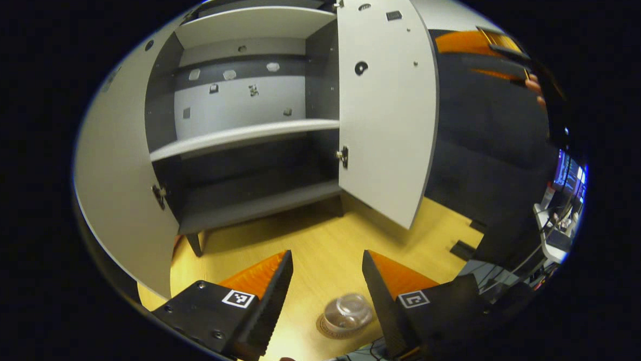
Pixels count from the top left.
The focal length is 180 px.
> The cabinet @ [242, 135] and the surface at [351, 198]: distance?
[A] 69.0cm
[B] 38.5cm
[B]
> Which one is closer to the lens, the cabinet @ [242, 135] or the surface at [235, 84], in this image?
[A] the cabinet @ [242, 135]
[B] the surface at [235, 84]
[A]
> Tell me: the surface at [318, 125] or the surface at [275, 101], which is nearer the camera?
[A] the surface at [275, 101]
[B] the surface at [318, 125]
[B]
> What's the camera's distance to the surface at [317, 168]?
[A] 53.9cm
[B] 101.9cm
[C] 28.6cm
[D] 15.1cm
[A]
